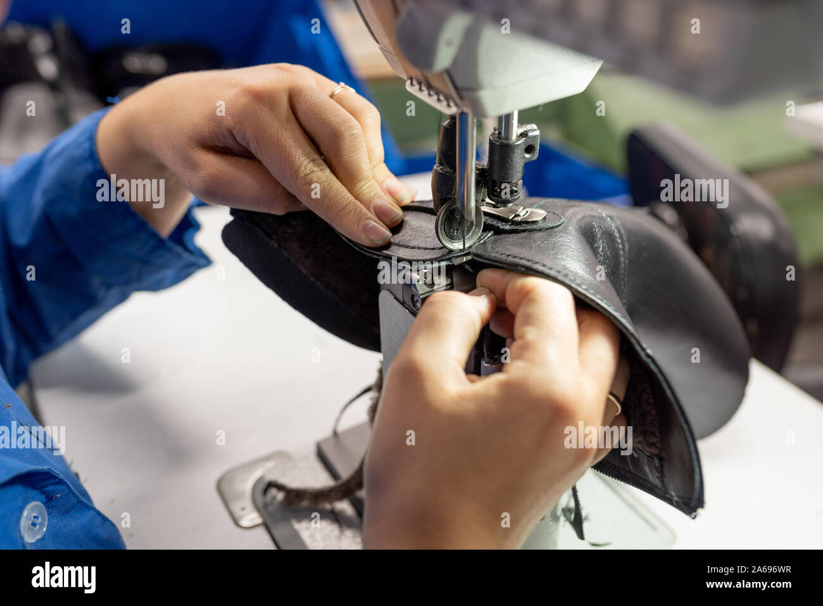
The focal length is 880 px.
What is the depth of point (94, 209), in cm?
59.9
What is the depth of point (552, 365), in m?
0.357
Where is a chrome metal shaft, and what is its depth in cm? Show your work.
Location: (466, 168)
Edge pixels: (464, 249), (466, 112)
Span in the image = √((466 - 464)² + (249 - 112)²) = 137 px
True span ≈ 6.3 cm
Depth = focal length × true span / span in the image = 880 × 6.3 / 137 = 40.5 cm
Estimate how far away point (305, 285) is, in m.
0.504
